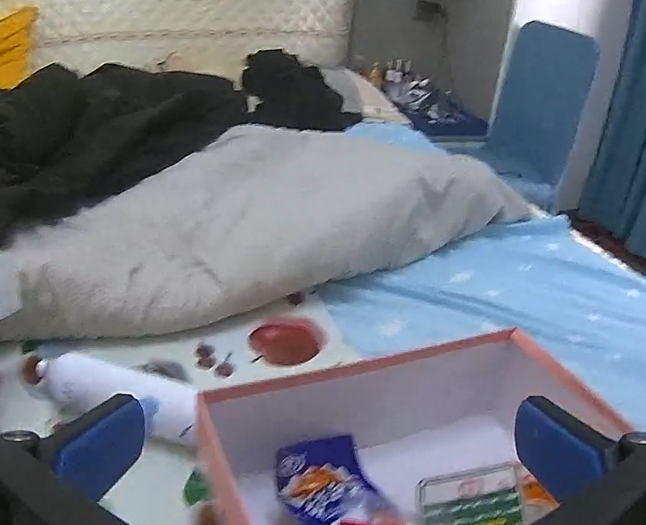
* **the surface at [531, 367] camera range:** 552 mm
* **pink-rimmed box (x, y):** [410, 369]
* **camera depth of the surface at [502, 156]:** 1970 mm
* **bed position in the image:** [603, 307]
